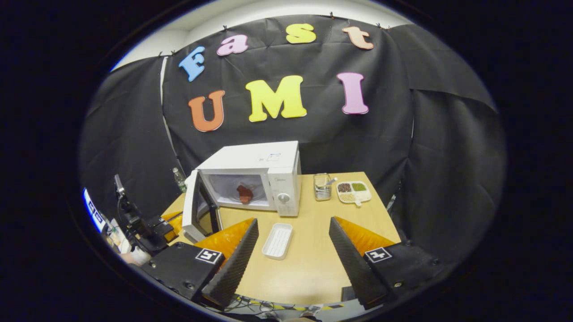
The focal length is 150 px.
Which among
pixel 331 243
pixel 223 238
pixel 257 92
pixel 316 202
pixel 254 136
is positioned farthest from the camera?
pixel 254 136

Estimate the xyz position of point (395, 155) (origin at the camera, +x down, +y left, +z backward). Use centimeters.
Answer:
(-7.5, -76.0, -82.6)

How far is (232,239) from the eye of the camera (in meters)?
0.097

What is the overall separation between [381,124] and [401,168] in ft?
1.443

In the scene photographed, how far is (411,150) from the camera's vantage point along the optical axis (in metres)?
0.735

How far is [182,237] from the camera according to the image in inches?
17.10

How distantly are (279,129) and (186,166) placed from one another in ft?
3.084

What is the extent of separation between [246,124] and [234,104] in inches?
6.93

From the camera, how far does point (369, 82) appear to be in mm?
640

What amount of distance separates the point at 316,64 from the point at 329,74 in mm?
109

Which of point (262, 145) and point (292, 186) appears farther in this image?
point (262, 145)

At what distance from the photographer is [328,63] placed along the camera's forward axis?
2.101 ft

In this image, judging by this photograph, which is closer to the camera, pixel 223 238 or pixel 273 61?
pixel 223 238

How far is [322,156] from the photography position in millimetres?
924

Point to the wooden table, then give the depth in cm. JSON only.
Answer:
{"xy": [309, 264], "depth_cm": 35.2}

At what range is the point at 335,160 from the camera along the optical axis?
923mm

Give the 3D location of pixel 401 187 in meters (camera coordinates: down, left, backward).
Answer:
(0.213, -0.928, -0.906)

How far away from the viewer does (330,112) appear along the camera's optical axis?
0.789 meters
